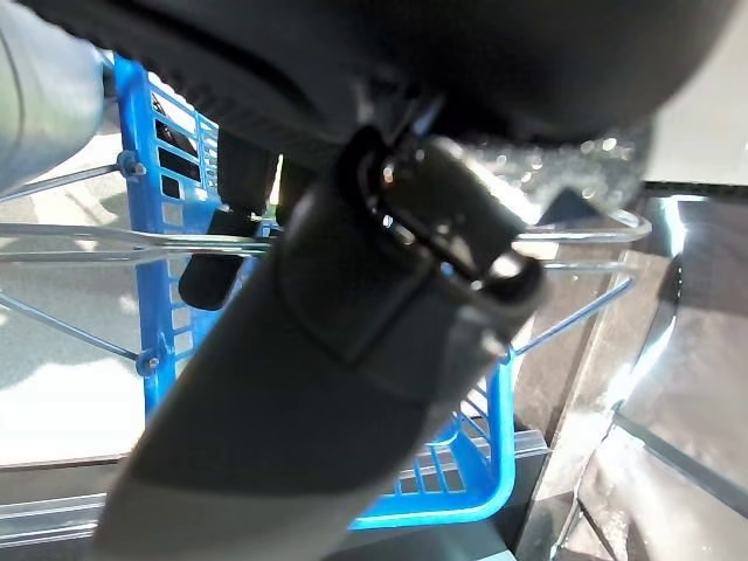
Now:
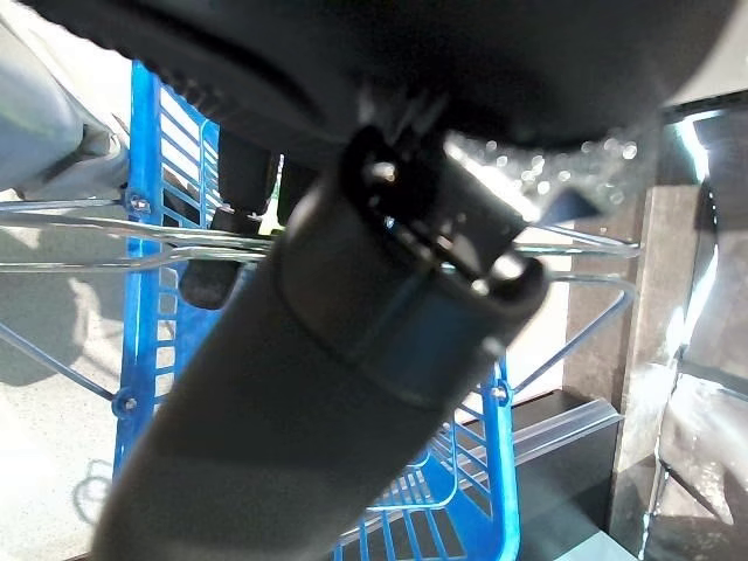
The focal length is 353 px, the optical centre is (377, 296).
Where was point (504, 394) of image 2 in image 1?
hidden
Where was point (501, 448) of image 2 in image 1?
hidden
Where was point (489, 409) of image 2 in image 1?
hidden
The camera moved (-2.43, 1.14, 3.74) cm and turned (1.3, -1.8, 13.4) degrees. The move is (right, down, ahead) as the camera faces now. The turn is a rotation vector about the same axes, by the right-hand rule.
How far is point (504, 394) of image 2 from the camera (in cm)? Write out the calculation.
Same point in image 1: hidden, so can't triangulate
Depth by eye ≈ 24.6 cm
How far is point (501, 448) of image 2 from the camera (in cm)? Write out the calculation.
Same point in image 1: hidden, so can't triangulate
Depth by eye ≈ 24.8 cm
